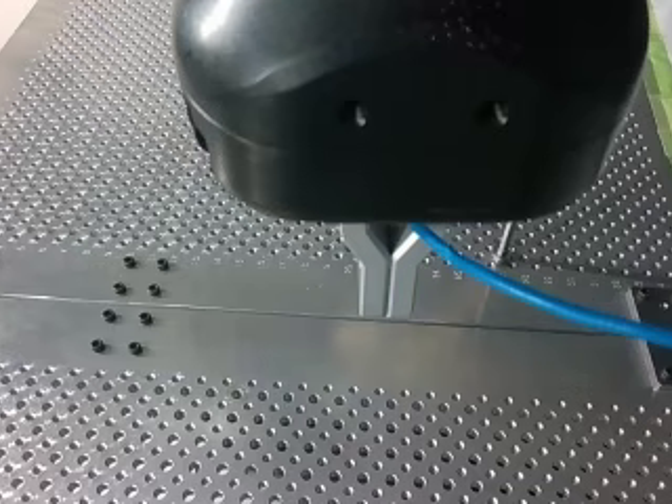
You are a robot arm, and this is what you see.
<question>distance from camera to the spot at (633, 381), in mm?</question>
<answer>505 mm</answer>
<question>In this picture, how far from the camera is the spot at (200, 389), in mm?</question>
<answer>493 mm</answer>
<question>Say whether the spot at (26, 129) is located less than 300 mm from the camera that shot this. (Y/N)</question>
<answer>N</answer>
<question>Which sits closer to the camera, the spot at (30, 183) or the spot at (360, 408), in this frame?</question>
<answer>the spot at (360, 408)</answer>
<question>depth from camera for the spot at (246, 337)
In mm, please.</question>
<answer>527 mm</answer>
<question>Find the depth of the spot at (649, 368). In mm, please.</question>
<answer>510 mm</answer>
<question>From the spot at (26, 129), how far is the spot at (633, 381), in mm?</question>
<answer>652 mm</answer>
